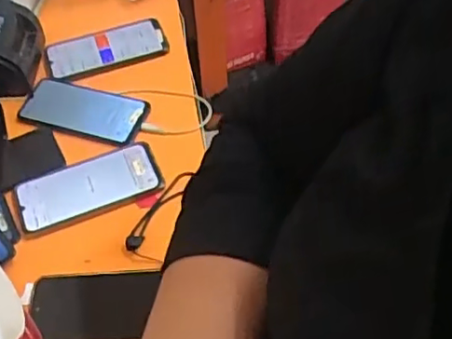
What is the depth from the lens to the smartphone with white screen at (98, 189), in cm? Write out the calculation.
Opposite edges: (19, 214), (156, 164)
Physical size across the line of sight ~ 17.3 cm
Size in the image = sqrt((156 - 19)**2 + (214 - 164)**2) = 146 px
Focal length ~ 590 px
Distance from the camera = focal length * physical size / size in the image = 590 * 17.3 / 146 = 69.9 cm
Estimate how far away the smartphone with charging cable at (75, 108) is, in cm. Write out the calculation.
Opposite edges: (25, 100), (141, 128)
Physical size across the line of sight ~ 15.8 cm
Size in the image = sqrt((141 - 25)**2 + (128 - 100)**2) = 119 px
Distance from the camera = focal length * physical size / size in the image = 590 * 15.8 / 119 = 78.3 cm
